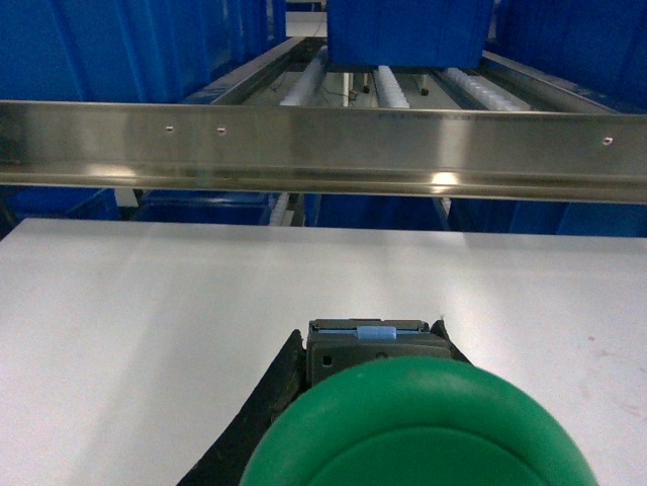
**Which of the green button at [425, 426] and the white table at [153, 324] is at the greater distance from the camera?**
the white table

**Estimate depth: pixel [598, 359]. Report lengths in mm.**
401 millimeters

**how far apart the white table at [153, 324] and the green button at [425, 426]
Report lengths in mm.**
414 millimeters

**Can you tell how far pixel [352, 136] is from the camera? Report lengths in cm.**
42.7 centimeters

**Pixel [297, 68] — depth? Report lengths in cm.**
93.3 centimeters

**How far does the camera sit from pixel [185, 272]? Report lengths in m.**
0.486 meters

